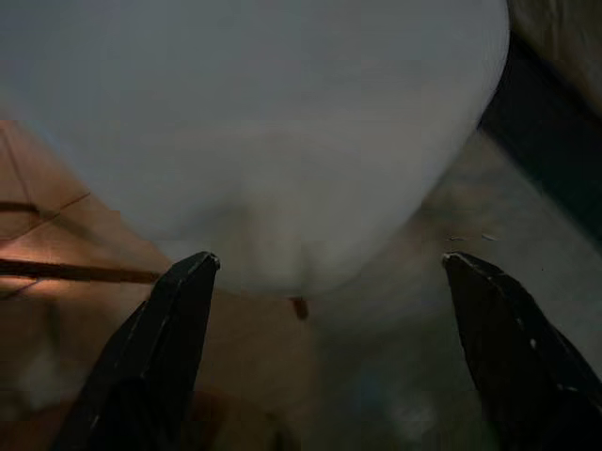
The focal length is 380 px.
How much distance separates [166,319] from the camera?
74mm

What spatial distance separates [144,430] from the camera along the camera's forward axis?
6.8cm

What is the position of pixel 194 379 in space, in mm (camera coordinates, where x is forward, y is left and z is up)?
(88, 25, -36)

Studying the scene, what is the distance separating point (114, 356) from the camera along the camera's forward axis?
67mm

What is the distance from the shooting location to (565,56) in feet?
1.827

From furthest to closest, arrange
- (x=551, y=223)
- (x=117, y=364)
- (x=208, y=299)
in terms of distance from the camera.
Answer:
(x=551, y=223) → (x=208, y=299) → (x=117, y=364)

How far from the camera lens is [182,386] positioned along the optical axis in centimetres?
8.0

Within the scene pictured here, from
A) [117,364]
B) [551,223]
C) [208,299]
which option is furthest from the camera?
[551,223]

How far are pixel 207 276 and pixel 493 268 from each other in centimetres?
7.0

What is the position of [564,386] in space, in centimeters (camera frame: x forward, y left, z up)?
(6.3, -4.2, -2.7)

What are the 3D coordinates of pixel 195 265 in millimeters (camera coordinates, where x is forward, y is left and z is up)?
(94, 26, -10)

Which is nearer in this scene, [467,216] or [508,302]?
[508,302]

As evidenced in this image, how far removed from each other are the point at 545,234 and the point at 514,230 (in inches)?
2.32

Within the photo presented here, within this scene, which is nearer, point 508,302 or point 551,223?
point 508,302

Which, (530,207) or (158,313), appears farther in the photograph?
(530,207)

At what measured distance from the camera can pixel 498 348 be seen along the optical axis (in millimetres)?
82

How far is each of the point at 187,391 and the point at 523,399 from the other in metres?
0.067

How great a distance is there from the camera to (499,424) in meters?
0.080

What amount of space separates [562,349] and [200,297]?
7.6 centimetres

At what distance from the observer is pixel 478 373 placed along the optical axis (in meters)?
0.091

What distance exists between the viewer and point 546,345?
7.0 centimetres

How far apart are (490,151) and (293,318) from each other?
547 mm

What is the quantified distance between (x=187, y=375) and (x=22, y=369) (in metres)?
0.895
